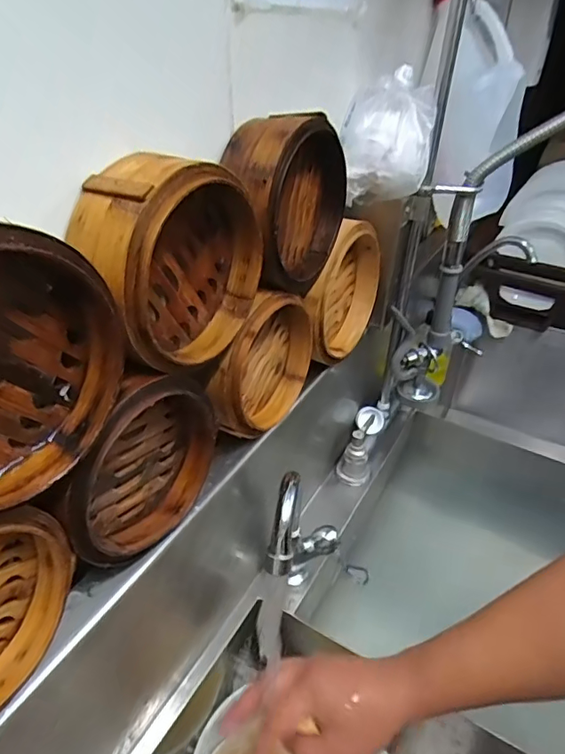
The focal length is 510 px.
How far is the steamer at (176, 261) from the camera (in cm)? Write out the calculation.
Opposite edges: (166, 154), (166, 372)
Actual span ≈ 15.6 cm
Span in pixels = 372 − 154 = 218 px
Distance = focal length × actual span / span in pixels = 510 × 15.6 / 218 = 36.5 cm
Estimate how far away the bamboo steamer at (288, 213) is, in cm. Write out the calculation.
Opposite edges: (246, 121), (304, 295)
Actual span ≈ 16.6 cm
Span in pixels = √((304 − 246)² + (295 − 121)²) = 183 px
Distance = focal length × actual span / span in pixels = 510 × 16.6 / 183 = 46.3 cm
